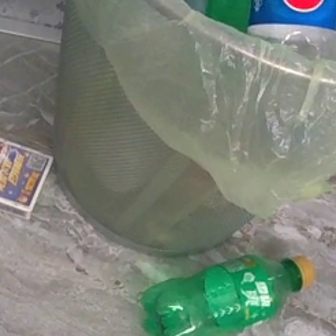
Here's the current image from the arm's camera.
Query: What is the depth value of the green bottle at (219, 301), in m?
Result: Maybe 0.431 metres.
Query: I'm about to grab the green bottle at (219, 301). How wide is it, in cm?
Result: 5.7 centimetres wide.
